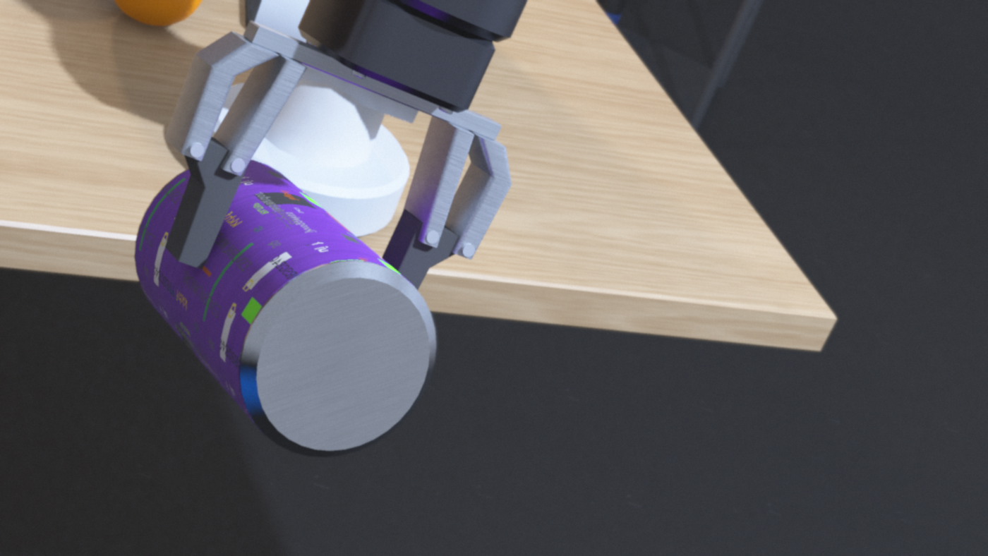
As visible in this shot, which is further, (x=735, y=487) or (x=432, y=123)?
(x=735, y=487)

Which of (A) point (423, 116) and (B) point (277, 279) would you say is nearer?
(B) point (277, 279)

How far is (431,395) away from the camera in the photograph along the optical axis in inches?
92.06

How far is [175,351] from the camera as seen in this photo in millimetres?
2237

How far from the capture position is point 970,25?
4016 mm

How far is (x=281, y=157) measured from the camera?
1.265m

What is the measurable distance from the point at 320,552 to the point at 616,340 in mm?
638

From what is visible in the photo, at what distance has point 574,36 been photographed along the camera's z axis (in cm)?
166.6

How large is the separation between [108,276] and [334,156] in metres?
0.151

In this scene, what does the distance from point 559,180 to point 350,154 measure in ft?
0.702

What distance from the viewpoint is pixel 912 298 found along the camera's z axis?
296.4 cm

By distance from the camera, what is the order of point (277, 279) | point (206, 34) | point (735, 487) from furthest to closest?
point (735, 487), point (206, 34), point (277, 279)

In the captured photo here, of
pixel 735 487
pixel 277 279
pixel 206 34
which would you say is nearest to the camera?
pixel 277 279

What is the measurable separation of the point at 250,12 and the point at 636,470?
1012 mm

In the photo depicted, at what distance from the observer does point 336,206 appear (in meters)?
1.262

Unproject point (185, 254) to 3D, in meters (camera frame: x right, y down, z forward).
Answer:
(-0.100, -0.008, 0.714)

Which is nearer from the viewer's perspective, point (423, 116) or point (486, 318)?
point (423, 116)

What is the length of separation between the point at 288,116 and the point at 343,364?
1.930 ft

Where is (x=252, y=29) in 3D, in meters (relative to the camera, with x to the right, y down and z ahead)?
(-0.077, -0.079, 0.705)

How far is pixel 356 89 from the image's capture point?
48.95 inches

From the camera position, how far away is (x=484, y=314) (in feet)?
4.345

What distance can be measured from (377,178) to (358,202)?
25 mm

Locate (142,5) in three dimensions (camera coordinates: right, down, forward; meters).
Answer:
(-0.222, -0.172, 1.397)
